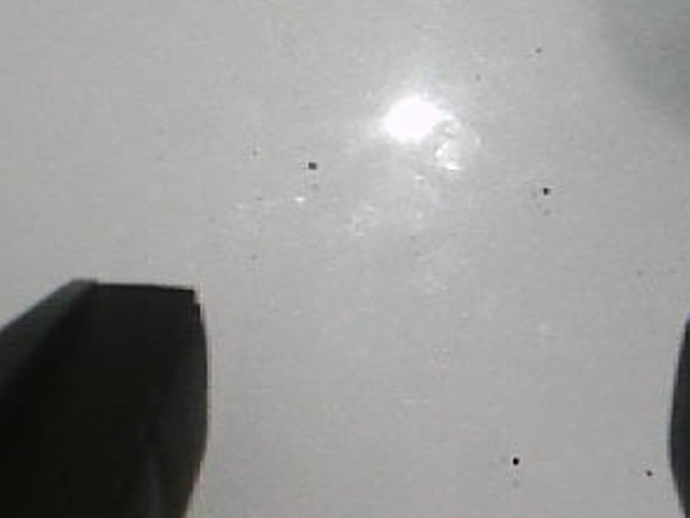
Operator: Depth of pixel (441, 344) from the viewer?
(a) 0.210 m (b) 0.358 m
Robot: (b) 0.358 m
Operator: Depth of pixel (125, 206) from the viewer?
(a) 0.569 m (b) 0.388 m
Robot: (b) 0.388 m
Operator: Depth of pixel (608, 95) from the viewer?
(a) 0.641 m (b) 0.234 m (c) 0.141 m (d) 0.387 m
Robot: (d) 0.387 m
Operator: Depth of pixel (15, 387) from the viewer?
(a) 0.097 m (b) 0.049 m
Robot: (a) 0.097 m
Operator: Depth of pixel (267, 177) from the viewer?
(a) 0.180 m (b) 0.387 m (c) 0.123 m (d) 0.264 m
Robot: (b) 0.387 m
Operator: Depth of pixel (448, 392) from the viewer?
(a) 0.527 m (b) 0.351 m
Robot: (b) 0.351 m
